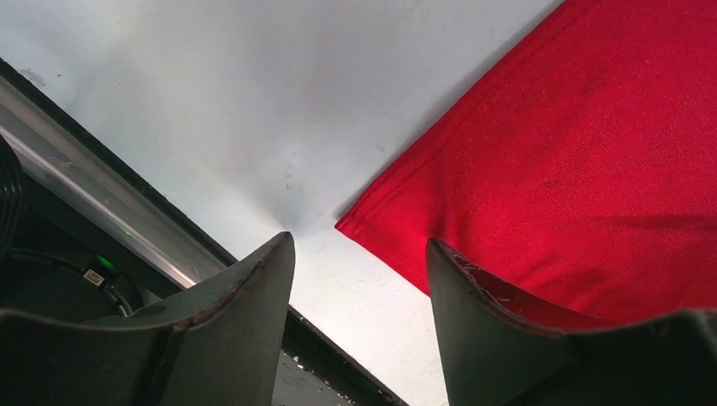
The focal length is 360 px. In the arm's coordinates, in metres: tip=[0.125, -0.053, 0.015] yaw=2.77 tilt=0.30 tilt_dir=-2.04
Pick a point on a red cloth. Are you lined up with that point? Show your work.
Red cloth: at (556, 177)
Where the gripper would land: (356, 233)
Gap right in the picture ≈ 0.080 m
Gap up in the picture ≈ 0.026 m
Picture right, in the arm's axes = (cos(yaw), sin(yaw)) = (cos(2.77), sin(2.77)) = (-0.932, 0.363)
Picture up, in the arm's axes = (-sin(yaw), cos(yaw)) = (-0.363, -0.932)
Move = gap right × picture right + gap up × picture up = 0.080 × (-0.932, 0.363) + 0.026 × (-0.363, -0.932) = (-0.084, 0.005) m
Target = tip + move = (0.125, -0.053) + (-0.084, 0.005) = (0.041, -0.048) m
Length of the move = √((-0.084)² + 0.005²) = 0.084 m
Lined up (within 0.02 m)? 0.084 ≥ 0.02, so no
